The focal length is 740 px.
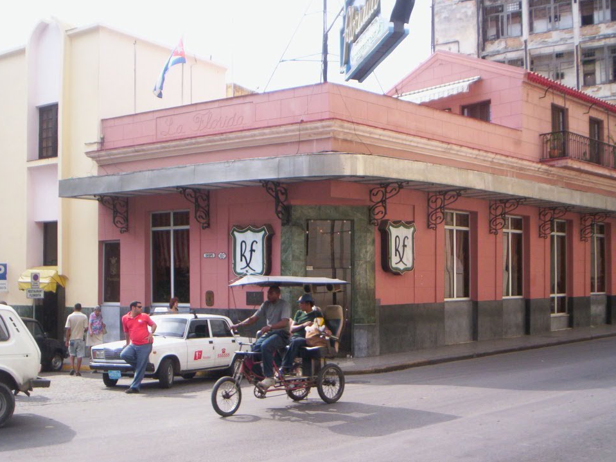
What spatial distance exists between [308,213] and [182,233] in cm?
415

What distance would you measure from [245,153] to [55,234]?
8.40 meters

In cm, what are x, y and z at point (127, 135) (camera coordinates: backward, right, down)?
(-2070, -506, -267)

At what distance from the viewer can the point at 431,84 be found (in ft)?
84.8

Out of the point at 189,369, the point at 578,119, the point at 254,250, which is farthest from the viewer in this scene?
the point at 578,119

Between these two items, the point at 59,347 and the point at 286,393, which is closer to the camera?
the point at 286,393

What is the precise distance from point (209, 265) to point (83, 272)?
4956mm

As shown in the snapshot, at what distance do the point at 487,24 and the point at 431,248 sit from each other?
3085cm

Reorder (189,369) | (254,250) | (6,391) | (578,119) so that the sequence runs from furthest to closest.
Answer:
(578,119), (254,250), (189,369), (6,391)

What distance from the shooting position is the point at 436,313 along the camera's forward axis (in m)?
20.1

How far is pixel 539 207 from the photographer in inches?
964

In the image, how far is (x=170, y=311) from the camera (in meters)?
17.7

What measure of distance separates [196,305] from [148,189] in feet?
10.6

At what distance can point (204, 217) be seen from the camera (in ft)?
62.3

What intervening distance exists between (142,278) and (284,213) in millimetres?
5204

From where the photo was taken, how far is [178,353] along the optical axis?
14.5 meters

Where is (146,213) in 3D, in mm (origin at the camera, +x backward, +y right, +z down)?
(-20473, -4488, -499)

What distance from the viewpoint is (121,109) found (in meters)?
22.3

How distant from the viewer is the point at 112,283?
70.2 feet

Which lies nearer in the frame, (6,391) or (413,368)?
(6,391)

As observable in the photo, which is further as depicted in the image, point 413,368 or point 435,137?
point 435,137

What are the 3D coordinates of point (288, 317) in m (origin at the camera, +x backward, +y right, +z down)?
(-11.12, -0.29, 1.30)

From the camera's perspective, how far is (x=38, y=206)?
23336 millimetres
